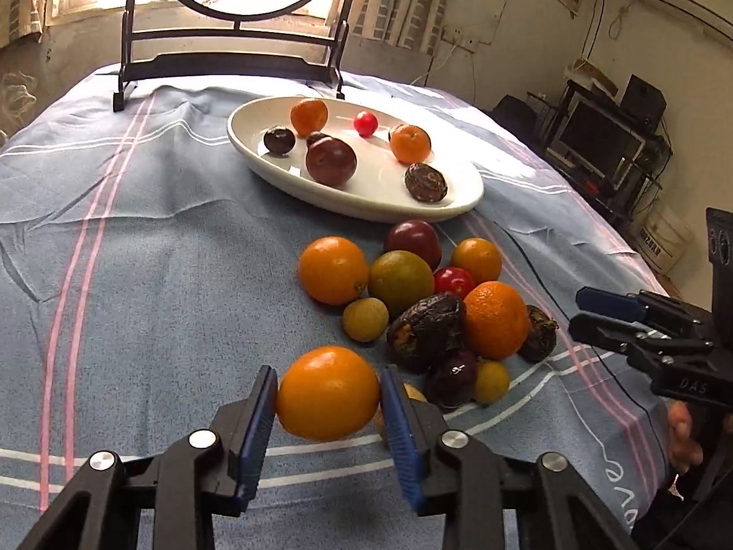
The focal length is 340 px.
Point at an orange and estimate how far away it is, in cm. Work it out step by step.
Location: (327, 392)
Edges: (306, 353), (347, 436)
Apparent size = sqrt((347 - 306)^2 + (436 - 353)^2) = 93 px
Physical size: about 3.2 cm
Distance = focal length * physical size / apparent size = 340 * 3.2 / 93 = 11.7 cm
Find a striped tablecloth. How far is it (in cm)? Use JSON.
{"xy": [110, 288], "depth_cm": 16.6}
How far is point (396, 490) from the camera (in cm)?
12.6
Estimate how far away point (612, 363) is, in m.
0.20
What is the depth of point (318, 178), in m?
0.27
